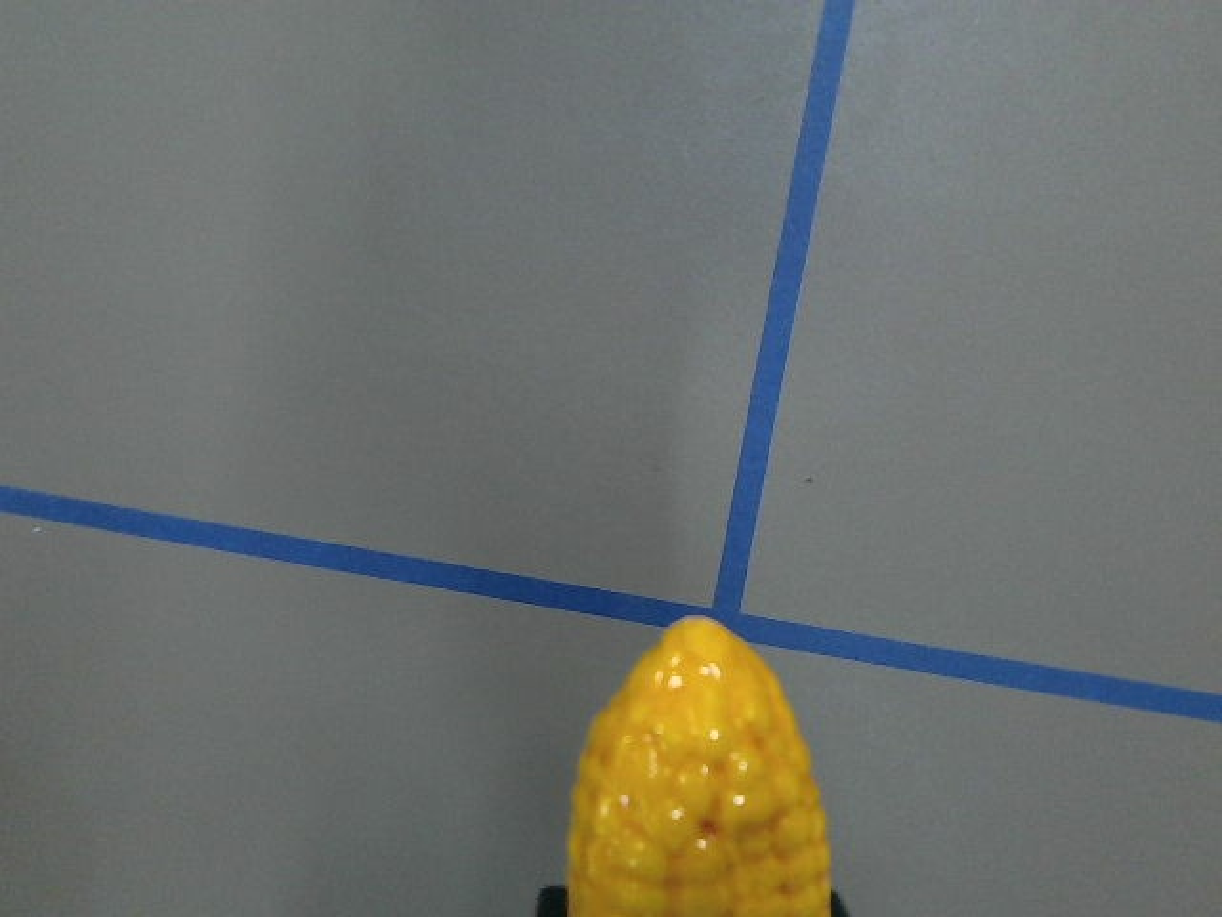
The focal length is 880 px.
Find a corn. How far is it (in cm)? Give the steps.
Location: (697, 812)
Edges: (579, 767), (810, 767)
Apparent span = 810 - 579 = 231 px
Real span ≈ 4.2 cm
Depth = focal length * real span / apparent span = 880 * 4.2 / 231 = 16.0 cm
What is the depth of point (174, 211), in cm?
32.0
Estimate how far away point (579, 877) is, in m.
0.15
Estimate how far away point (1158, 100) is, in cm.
30.4
